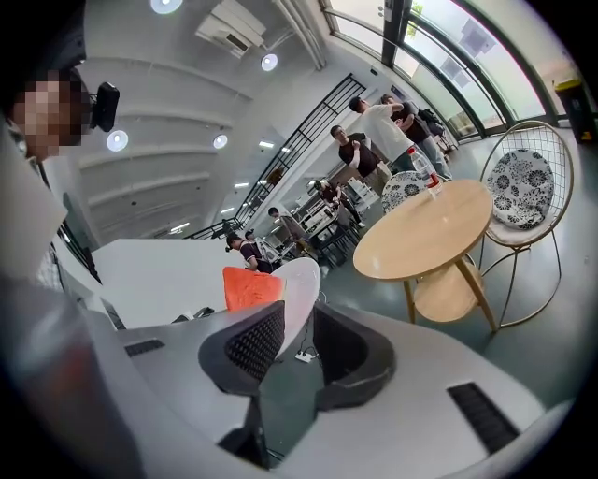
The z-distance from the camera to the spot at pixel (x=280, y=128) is 4.15 meters.
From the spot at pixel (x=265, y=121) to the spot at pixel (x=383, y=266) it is 5.46 meters.
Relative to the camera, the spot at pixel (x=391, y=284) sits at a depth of 1.13 meters.
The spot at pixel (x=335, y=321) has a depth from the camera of 0.07 meters.
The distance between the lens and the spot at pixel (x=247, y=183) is 5.39 meters.
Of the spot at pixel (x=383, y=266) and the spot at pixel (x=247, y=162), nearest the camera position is the spot at pixel (x=383, y=266).
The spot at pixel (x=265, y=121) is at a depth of 3.99 meters.
